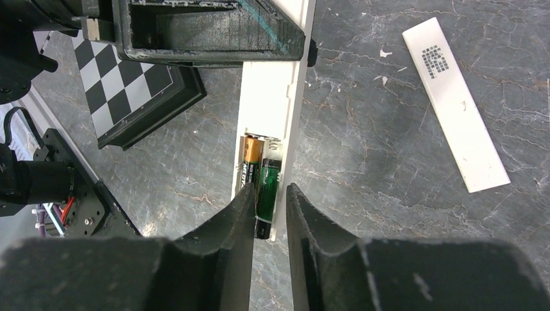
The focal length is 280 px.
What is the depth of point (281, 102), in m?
0.137
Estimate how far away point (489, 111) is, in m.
0.225
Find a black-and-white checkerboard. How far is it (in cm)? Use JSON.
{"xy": [122, 83], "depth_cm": 35.0}
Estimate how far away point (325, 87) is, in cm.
28.2
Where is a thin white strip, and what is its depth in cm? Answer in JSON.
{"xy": [484, 173], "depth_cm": 22.2}
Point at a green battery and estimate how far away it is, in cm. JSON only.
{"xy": [272, 165], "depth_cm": 14.7}
